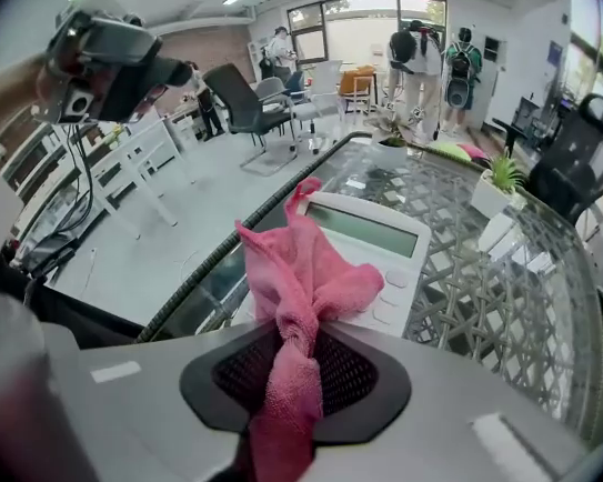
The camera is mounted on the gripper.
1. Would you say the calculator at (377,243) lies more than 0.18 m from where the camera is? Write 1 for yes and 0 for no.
0
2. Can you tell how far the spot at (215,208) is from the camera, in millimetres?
Around 1350 mm.
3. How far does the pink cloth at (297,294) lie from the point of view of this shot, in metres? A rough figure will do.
Around 0.10 m.
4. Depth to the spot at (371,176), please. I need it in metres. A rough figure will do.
Around 0.25 m.
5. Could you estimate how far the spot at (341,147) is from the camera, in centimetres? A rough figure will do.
Around 31 cm.
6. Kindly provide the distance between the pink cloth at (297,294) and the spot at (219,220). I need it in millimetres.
Around 1342 mm.
